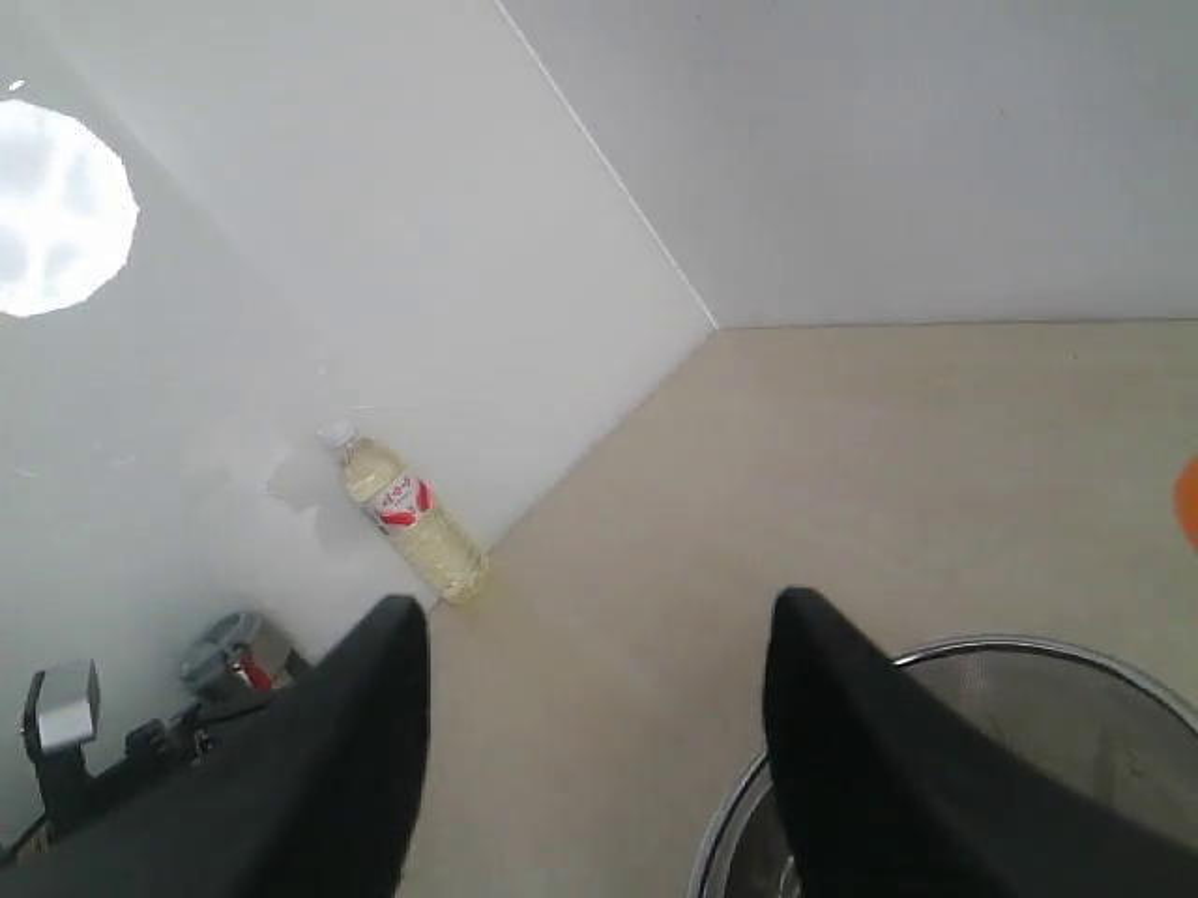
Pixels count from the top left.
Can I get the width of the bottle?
6.0 cm
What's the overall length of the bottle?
22.6 cm
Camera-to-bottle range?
89.6 cm
